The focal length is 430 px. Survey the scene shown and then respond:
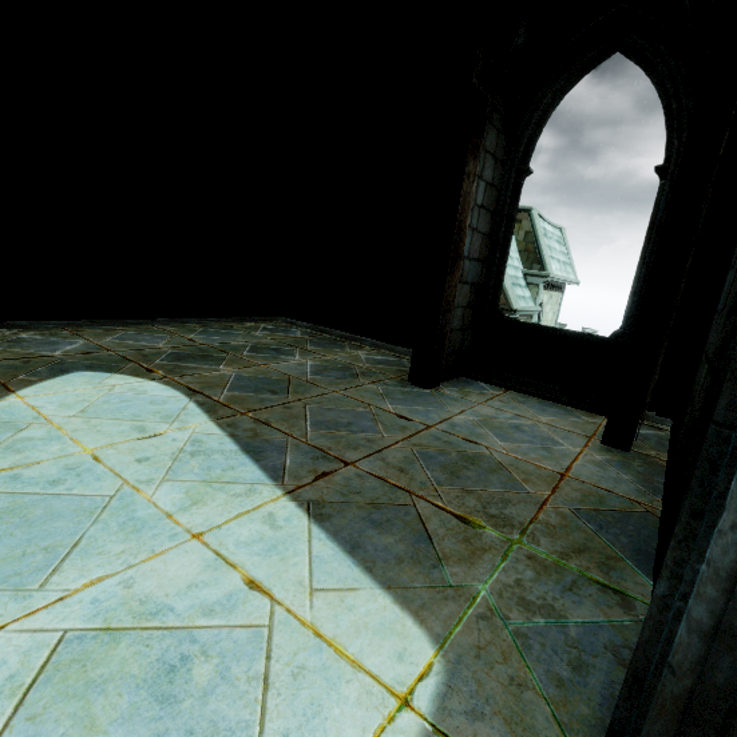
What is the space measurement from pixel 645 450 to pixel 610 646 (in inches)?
117

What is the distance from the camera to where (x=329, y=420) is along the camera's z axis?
151 inches

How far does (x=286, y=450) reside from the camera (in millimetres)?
3150

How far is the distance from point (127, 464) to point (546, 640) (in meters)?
2.46

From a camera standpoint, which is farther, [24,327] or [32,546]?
[24,327]

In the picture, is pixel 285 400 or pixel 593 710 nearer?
pixel 593 710

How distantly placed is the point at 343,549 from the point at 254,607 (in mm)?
535

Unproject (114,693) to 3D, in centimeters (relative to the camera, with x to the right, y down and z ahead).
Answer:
(-79, 101, 135)

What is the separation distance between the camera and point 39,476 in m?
2.43

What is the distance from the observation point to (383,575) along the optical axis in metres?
2.00

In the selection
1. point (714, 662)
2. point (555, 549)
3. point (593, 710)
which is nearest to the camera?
point (714, 662)

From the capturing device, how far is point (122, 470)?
8.55 feet

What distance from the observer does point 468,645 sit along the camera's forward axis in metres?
1.68

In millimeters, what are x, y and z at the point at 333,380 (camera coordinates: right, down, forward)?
(-411, 151, 5112)

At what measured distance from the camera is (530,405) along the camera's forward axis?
516 centimetres

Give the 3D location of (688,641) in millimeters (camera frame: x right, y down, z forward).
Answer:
(800, 684, 1050)

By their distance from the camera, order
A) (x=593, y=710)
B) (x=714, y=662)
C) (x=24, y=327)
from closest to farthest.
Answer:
(x=714, y=662) < (x=593, y=710) < (x=24, y=327)

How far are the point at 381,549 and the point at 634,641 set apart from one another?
1159mm

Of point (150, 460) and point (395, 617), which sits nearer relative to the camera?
point (395, 617)

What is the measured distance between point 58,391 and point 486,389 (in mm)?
4619

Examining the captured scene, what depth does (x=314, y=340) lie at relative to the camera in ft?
24.3

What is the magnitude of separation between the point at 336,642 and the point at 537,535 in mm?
1400

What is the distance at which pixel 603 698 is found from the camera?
59.8 inches
